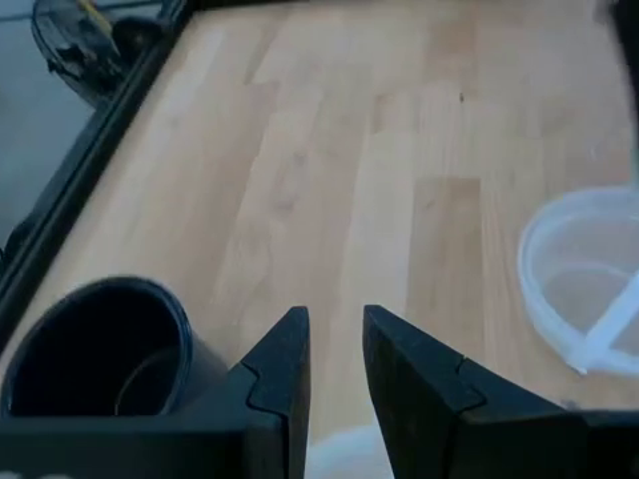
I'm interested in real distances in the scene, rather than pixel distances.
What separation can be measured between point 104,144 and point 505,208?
1.244 feet

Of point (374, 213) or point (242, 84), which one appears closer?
point (374, 213)

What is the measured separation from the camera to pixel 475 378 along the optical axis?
6.8 cm

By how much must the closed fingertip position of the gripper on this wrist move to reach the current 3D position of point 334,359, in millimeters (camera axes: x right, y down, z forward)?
(6, 57, 168)

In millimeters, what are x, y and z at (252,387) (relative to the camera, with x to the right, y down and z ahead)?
(-10, 22, 64)

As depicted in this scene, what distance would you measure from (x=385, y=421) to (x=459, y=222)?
256mm

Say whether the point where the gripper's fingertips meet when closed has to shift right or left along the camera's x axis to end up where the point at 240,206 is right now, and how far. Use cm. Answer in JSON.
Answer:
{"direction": "left", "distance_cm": 7.2}

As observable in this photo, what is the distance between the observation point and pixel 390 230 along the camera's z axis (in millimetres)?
328

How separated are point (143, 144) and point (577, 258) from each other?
0.396 meters

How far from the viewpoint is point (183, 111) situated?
0.459m

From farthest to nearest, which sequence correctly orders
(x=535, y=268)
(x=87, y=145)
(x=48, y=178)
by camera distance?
(x=48, y=178)
(x=87, y=145)
(x=535, y=268)

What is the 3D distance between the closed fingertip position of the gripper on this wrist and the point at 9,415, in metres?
0.187

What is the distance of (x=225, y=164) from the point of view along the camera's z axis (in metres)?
0.400

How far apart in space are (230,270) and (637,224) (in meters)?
0.265

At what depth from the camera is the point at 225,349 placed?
0.966 ft

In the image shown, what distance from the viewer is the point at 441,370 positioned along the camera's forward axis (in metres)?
0.071

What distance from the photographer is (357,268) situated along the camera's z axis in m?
0.315

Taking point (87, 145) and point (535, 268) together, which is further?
point (87, 145)

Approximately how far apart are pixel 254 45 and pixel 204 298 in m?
0.331

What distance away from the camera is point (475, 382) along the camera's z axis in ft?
0.219

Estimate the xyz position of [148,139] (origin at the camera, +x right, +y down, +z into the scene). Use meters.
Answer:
(-0.180, -0.105, 0.442)

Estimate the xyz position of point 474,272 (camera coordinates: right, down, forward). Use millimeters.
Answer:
(105, 22, 299)

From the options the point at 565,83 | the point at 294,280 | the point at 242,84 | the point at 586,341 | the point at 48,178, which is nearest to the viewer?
the point at 586,341

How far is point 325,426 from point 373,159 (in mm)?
220

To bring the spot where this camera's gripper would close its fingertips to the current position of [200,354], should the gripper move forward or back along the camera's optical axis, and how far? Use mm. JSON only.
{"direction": "forward", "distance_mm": 108}

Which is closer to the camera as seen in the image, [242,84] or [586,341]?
[586,341]

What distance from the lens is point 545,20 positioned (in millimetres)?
441
